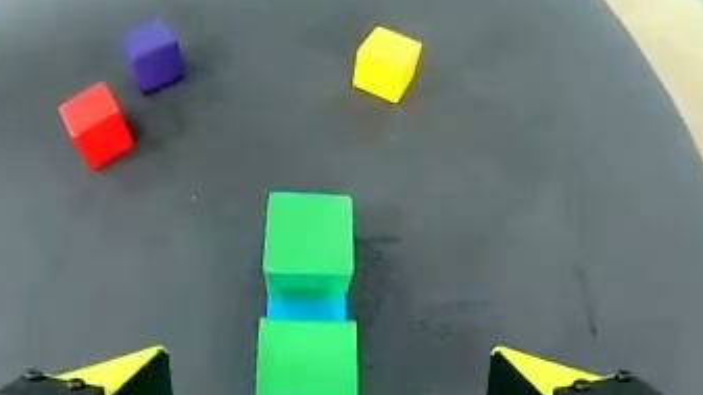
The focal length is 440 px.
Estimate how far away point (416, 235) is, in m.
0.220
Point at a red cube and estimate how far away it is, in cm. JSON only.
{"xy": [92, 120], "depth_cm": 20.1}
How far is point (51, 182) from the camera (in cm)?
21.2
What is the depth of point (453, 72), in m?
0.290
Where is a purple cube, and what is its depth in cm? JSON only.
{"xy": [153, 53], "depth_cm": 23.4}
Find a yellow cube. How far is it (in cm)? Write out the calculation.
Location: (389, 57)
Edge pixels: (357, 51), (411, 74)
Size in the image = √((411 − 357)² + (74 − 51)²) = 59 px
True size ≈ 3.4 cm
Depth = focal length × true size / size in the image = 440 × 3.4 / 59 = 25.4 cm
